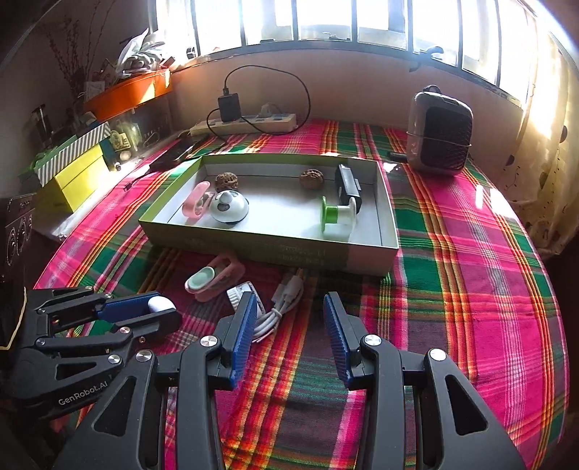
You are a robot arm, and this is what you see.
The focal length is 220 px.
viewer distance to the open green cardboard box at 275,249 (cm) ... 17.4
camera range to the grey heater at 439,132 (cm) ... 24.1
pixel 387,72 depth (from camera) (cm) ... 37.3
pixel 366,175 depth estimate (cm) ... 26.0
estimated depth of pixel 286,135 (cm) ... 41.8
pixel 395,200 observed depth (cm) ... 24.8
